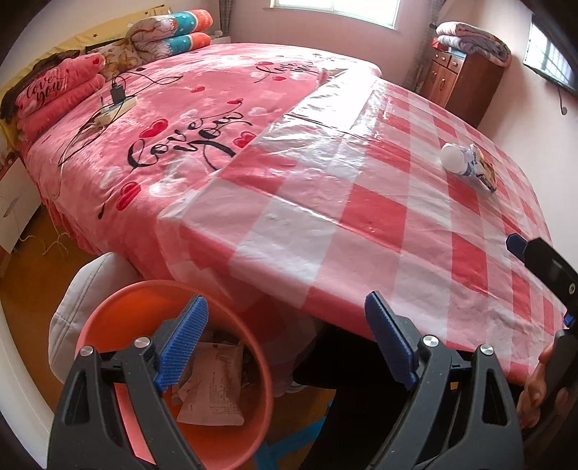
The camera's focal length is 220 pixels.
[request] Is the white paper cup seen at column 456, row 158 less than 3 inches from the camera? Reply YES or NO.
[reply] NO.
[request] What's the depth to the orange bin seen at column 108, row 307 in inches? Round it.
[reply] 7 inches.
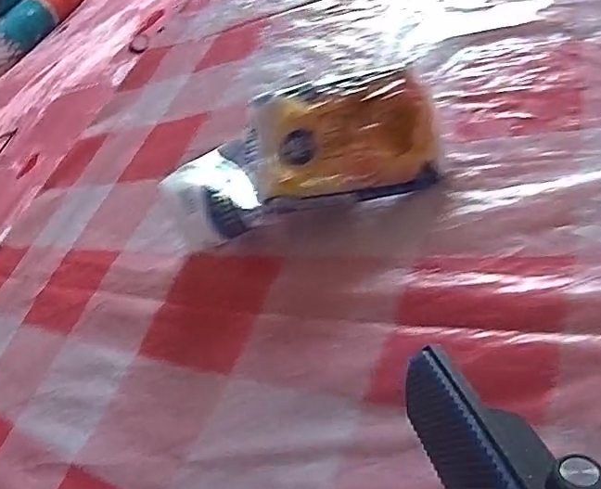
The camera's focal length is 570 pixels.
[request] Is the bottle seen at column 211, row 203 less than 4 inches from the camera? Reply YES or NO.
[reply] NO.
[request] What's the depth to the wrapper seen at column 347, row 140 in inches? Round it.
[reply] 9 inches.
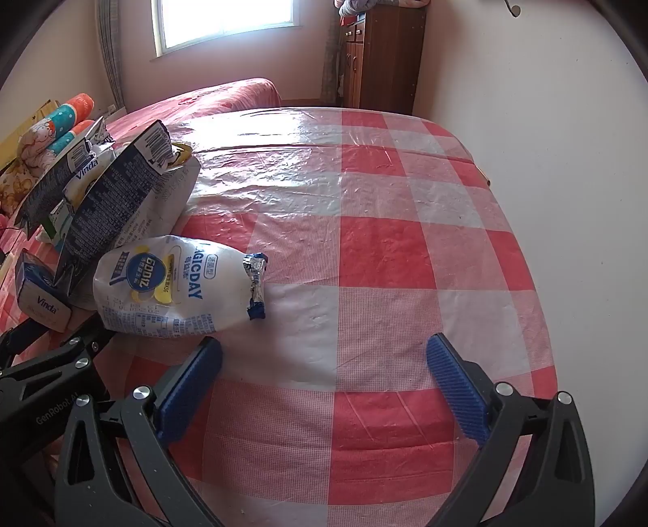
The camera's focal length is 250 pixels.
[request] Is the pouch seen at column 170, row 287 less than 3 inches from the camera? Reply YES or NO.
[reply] NO.
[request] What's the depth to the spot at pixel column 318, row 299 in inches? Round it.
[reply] 5 inches.
